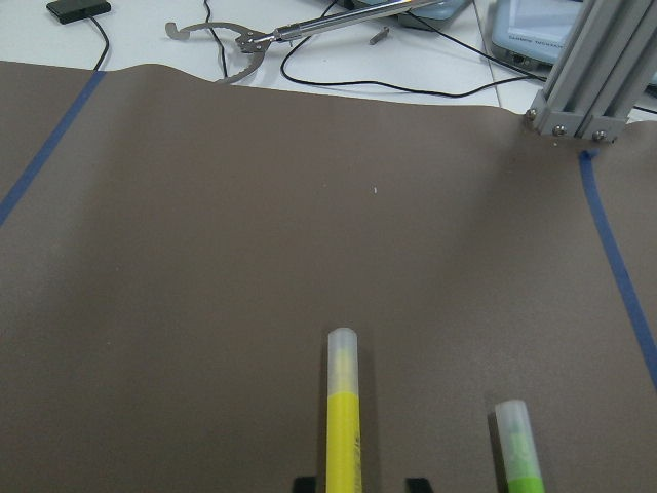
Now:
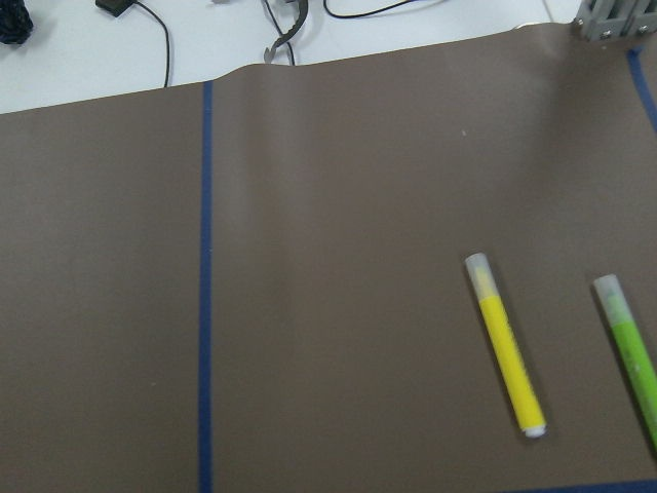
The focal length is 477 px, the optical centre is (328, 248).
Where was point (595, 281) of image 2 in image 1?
[497, 407]
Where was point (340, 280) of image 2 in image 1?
[145, 323]
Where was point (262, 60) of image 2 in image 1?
hidden
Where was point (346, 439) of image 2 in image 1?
out of view
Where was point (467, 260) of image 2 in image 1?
[331, 335]
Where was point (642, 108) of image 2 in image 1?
[589, 213]
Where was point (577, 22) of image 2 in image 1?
[530, 112]
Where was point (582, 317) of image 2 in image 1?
[470, 457]
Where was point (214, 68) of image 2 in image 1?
hidden
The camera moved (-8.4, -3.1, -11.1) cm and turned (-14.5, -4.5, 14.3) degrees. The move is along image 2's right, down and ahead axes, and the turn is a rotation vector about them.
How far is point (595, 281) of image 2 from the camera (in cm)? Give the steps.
In image 1: (497, 407)
Lens distortion: small
Corrected for the turn = (497, 407) rotated by (14.5, 4.5, -14.3) degrees = (552, 235)
Parallax in y = 235 - 281 = -46 px
Pixels from centre = 235 - 248 = -13 px
Depth = (focal length · move down - pixels from centre · move ahead) / parallax = (477 · (-3.1) - (-13) · (-11.1)) / (-46) = (-1478.7 - 144.3) / (-46) = -1623 / (-46) = 35.3 cm
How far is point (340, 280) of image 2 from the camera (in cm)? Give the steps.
In image 1: (145, 323)
Lens distortion: small
Corrected for the turn = (145, 323) rotated by (14.5, 4.5, -14.3) degrees = (198, 239)
Parallax in x = 198 - 340 = -142 px
Pixels from centre = 198 - 328 = -130 px
Depth = (focal length · move right - pixels from centre · move ahead) / parallax = (477 · (-8.4) - (-130) · (-11.1)) / (-142) = (-4006.8 - 1443) / (-142) = -5449.8 / (-142) = 38.4 cm
